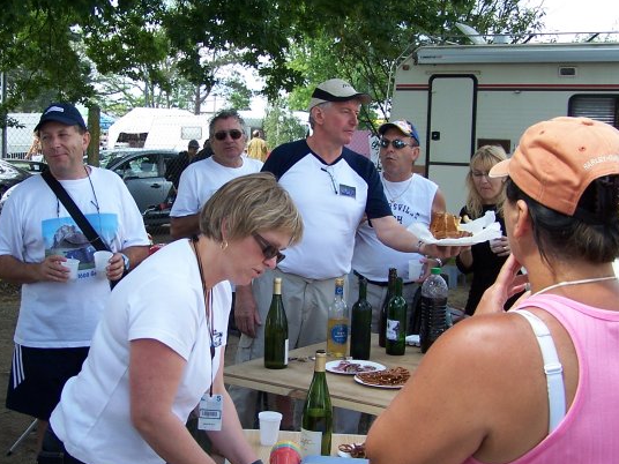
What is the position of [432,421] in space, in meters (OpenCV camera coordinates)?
(0.20, 0.31, 1.31)

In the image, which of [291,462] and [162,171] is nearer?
[291,462]

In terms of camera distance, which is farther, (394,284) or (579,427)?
(394,284)

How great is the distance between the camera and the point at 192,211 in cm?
495

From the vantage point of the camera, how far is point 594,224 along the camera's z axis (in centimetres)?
137

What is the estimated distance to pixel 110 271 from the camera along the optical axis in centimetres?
352

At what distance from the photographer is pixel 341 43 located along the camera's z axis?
706 inches

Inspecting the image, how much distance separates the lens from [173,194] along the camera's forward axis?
15.9m

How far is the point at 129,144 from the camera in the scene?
33.8 metres

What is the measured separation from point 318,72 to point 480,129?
858 inches

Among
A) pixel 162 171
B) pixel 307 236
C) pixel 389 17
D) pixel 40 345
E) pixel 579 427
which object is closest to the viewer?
pixel 579 427

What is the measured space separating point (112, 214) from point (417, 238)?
1.54 meters

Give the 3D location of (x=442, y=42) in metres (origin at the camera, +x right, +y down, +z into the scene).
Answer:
(1.92, -2.74, 11.74)

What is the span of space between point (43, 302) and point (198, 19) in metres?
6.35

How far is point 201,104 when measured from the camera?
66.1 metres

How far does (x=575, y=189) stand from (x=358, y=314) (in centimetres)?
263

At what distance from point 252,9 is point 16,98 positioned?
20.2 feet

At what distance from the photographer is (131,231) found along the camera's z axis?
12.6 ft

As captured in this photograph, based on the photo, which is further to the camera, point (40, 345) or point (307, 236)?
point (307, 236)

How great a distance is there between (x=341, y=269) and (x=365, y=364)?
75cm

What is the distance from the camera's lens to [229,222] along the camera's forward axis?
2.09 metres

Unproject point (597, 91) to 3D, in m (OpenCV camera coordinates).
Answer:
(3.47, -1.70, 9.96)

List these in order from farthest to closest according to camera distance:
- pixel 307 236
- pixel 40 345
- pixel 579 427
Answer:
pixel 307 236, pixel 40 345, pixel 579 427
